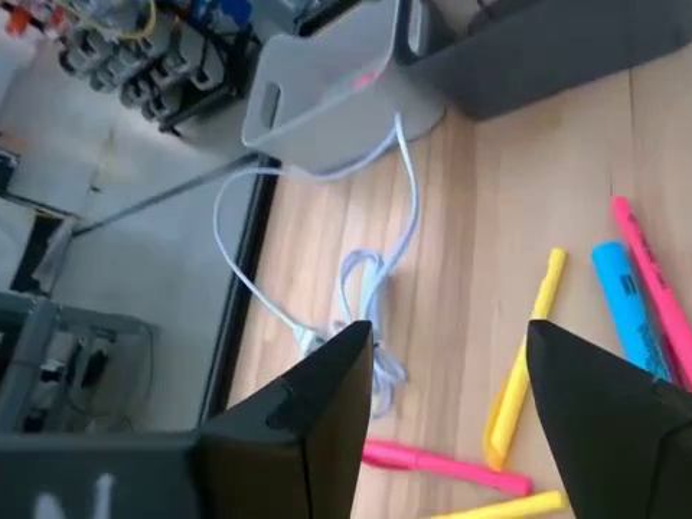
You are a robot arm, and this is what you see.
To correct an aim that landed on the pink marker at (685, 345) when the yellow marker at (509, 404) was the target, which way in the image should it move, left or right? left
If a wiper moved leftward across the whole photo, which would it pass later, the pink-red marker at (387, 454) or the blue marker at (640, 340)? the pink-red marker
Moving sideways, through which edge could the blue marker at (640, 340) leave the frame after the shorter trip: left or right? right
